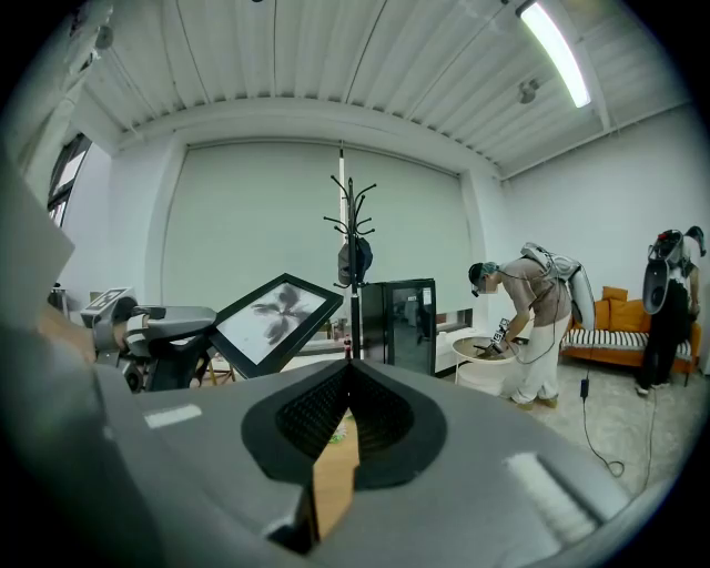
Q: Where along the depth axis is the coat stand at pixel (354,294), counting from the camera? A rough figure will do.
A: around 1.0 m
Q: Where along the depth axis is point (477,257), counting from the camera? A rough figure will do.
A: around 1.9 m
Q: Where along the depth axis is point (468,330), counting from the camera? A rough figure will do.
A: around 1.9 m
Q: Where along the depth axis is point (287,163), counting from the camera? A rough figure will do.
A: around 1.4 m
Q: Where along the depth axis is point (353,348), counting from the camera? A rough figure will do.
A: around 1.0 m
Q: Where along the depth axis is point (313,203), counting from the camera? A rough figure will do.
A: around 1.5 m
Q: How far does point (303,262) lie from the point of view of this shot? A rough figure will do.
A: around 1.4 m
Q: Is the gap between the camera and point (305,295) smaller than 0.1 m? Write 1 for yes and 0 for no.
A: 0
